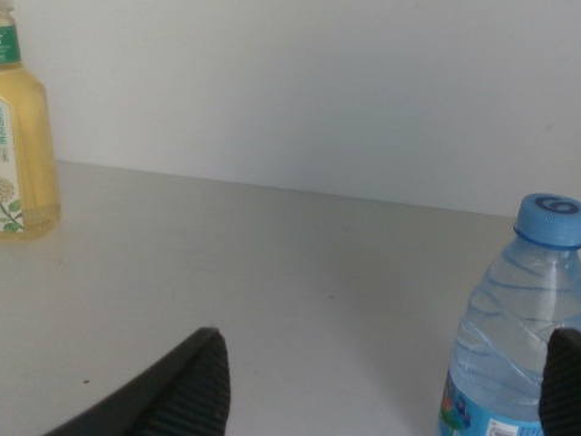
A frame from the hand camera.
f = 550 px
Were the pale-yellow tea bottle at pixel (15, 170) moved across to the gripper's other side, would it appear right of the gripper in the image?
Yes.
Going by the picture, should the pale-yellow tea bottle at pixel (15, 170) be shifted left or right to make it less off-centre?
Right.
